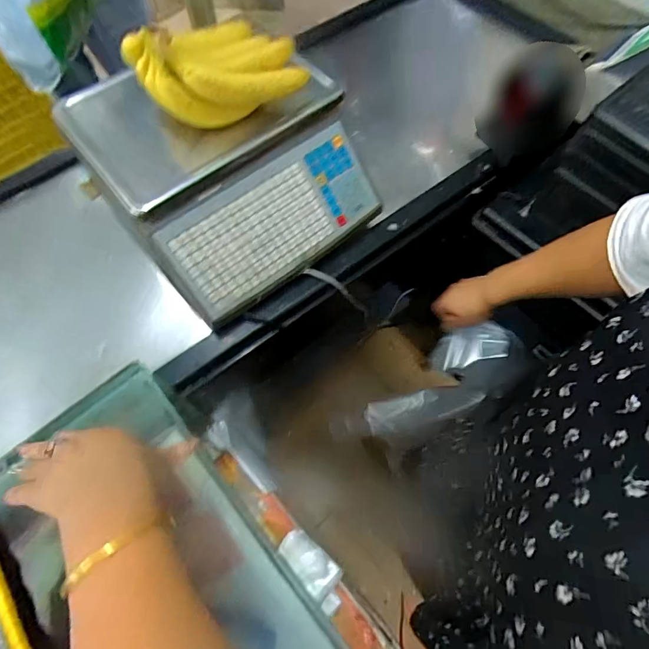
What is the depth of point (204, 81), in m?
0.458
